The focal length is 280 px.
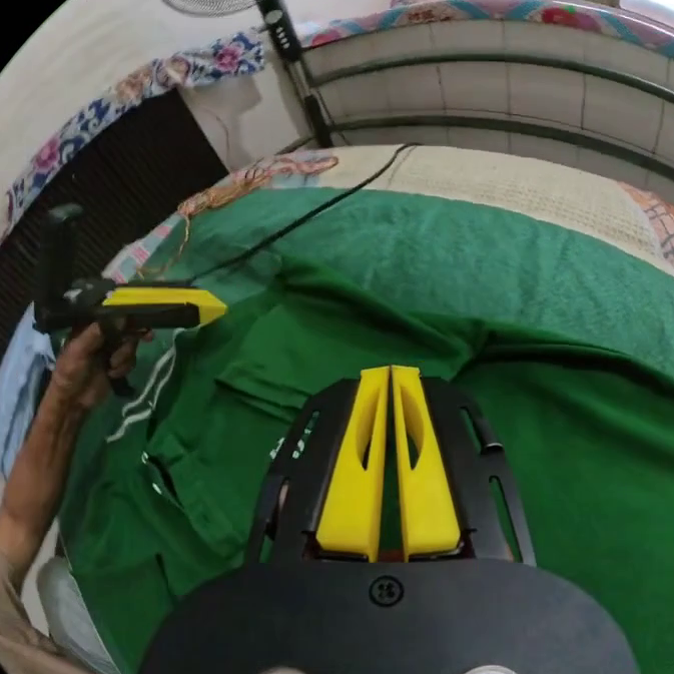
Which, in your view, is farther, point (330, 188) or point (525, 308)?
point (330, 188)

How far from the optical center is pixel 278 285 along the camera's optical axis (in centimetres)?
33.0

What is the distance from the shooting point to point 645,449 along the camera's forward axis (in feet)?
0.35

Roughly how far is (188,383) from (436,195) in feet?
1.32

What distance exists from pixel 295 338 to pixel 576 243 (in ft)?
1.03

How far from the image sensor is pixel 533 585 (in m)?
0.03

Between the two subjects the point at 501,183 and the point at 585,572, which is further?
the point at 501,183

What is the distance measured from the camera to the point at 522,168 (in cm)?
36.1

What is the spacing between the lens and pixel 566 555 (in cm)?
10.1

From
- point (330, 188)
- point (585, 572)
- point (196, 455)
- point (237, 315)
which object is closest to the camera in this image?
point (585, 572)

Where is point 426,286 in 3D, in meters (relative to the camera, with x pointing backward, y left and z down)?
(-0.262, -0.085, -0.050)

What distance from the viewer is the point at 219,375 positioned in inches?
11.08

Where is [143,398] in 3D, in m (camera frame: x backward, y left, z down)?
(-0.357, 0.283, 0.076)

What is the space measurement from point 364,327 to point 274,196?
42.7 cm

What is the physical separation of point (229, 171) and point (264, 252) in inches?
36.51

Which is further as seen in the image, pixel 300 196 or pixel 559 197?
pixel 300 196

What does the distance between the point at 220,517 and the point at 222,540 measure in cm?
2.0

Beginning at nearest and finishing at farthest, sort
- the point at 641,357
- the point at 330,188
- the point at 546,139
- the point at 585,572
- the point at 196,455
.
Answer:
the point at 585,572 → the point at 641,357 → the point at 196,455 → the point at 330,188 → the point at 546,139

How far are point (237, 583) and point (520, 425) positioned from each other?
19.4 centimetres

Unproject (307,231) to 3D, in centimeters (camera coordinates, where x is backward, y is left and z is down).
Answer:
(-40.1, 4.5, -15.2)

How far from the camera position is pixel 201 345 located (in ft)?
1.01

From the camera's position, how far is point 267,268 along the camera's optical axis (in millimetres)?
400

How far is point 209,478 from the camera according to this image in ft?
0.74
